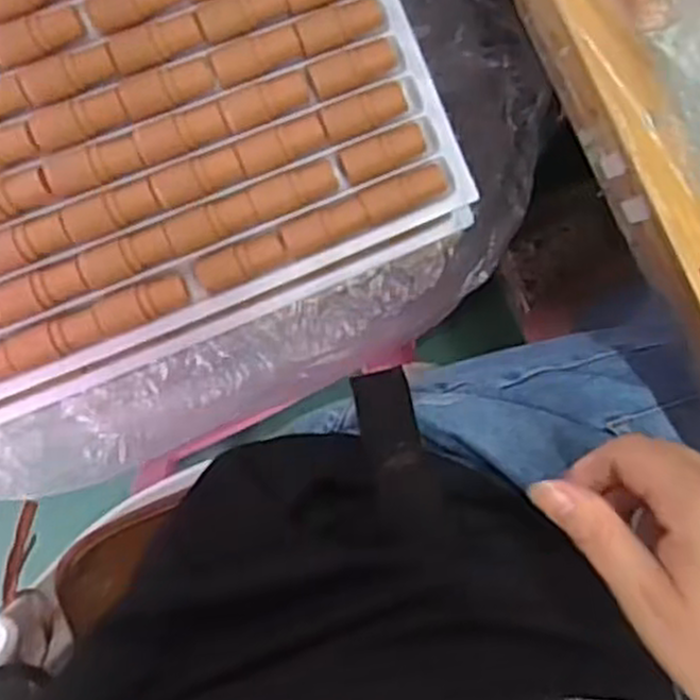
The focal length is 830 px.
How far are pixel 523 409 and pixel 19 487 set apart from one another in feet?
1.159

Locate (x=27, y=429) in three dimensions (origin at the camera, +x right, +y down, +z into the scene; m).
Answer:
(-0.217, 0.052, 0.588)

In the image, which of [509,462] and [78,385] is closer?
[509,462]

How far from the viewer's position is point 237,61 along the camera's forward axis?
0.523 m

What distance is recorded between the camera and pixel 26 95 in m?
0.520

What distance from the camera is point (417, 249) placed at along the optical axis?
23.07 inches

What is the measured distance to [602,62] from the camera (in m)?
0.345

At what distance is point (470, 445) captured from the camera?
0.429 m

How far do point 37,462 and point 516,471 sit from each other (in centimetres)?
34.1

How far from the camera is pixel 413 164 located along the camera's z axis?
54.3 cm

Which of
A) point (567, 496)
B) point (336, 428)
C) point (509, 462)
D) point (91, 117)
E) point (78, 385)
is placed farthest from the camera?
point (78, 385)

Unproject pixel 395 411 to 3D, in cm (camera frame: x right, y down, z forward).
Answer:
(2.5, 3.2, 44.2)

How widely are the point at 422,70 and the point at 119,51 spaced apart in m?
0.195

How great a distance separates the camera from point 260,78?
1.711 feet

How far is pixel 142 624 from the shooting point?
12.30 inches

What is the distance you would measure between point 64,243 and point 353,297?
19.4cm

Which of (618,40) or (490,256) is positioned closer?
(618,40)

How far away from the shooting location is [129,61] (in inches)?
20.49

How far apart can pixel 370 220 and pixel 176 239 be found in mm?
125

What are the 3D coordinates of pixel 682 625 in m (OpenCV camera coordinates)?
(0.115, 0.095, 0.287)

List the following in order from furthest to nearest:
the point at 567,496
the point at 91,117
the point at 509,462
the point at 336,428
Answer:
the point at 91,117
the point at 336,428
the point at 509,462
the point at 567,496

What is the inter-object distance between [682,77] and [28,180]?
38.8 cm

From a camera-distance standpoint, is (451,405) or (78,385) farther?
(78,385)
